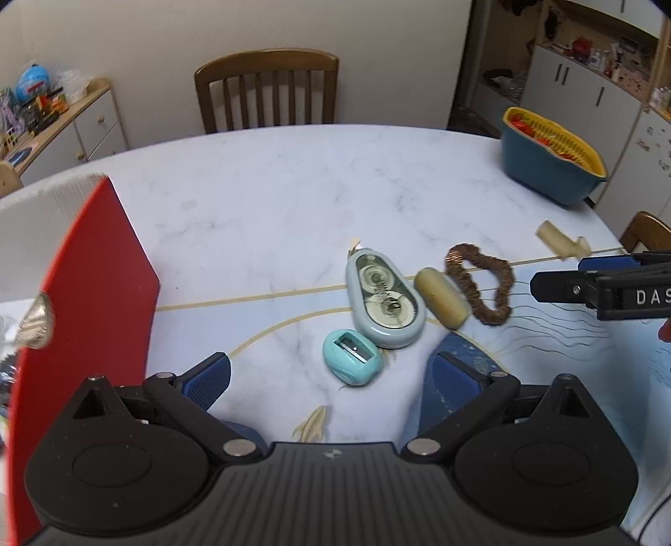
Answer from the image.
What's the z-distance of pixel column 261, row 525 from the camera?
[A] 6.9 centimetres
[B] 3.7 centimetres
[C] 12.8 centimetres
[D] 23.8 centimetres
B
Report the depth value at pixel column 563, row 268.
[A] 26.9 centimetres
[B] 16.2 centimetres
A
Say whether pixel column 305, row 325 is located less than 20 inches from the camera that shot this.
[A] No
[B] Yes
B
